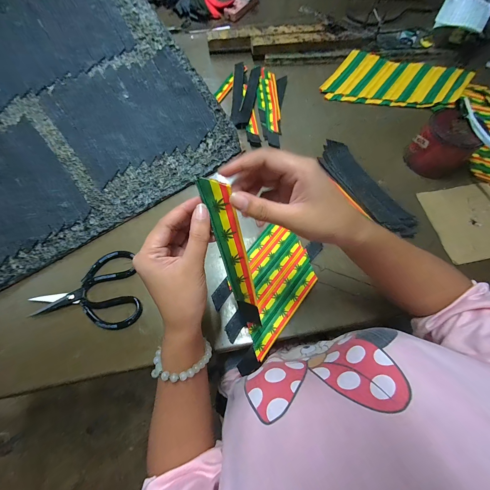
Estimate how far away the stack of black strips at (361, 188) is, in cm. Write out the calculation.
Opposite edges: (323, 145), (412, 238)
Physical span across the view: about 25.9 cm
Span in the image = sqrt((412 - 323)^2 + (238 - 145)^2) = 129 px
Focal length: about 230 px
Depth = focal length * physical span / span in the image = 230 * 25.9 / 129 = 46.2 cm
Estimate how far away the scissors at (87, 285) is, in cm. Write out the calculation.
Opposite edges: (37, 316), (115, 251)
Physical span across the view: about 17.4 cm
Span in the image = sqrt((115 - 37)^2 + (316 - 251)^2) = 102 px
Depth = focal length * physical span / span in the image = 230 * 17.4 / 102 = 39.2 cm
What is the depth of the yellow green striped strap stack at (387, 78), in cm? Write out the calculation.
Opposite edges: (328, 77), (463, 92)
Physical span across the view: about 35.3 cm
Span in the image = sqrt((463 - 328)^2 + (92 - 77)^2) = 136 px
Depth = focal length * physical span / span in the image = 230 * 35.3 / 136 = 59.7 cm
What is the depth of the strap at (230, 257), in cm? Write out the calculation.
Opposite edges: (211, 179), (259, 324)
Physical span across the view: about 17.4 cm
Span in the image = sqrt((259 - 211)^2 + (324 - 179)^2) = 153 px
Depth = focal length * physical span / span in the image = 230 * 17.4 / 153 = 26.2 cm
